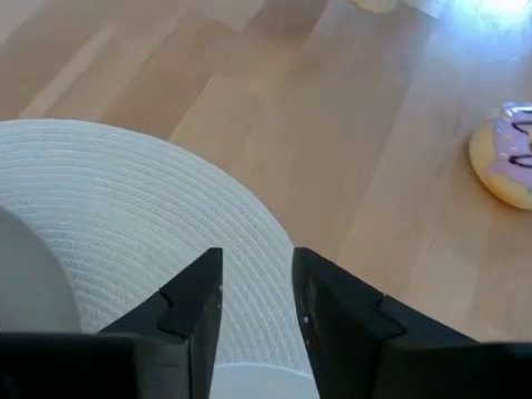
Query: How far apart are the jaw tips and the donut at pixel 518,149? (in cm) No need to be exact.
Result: around 27 centimetres
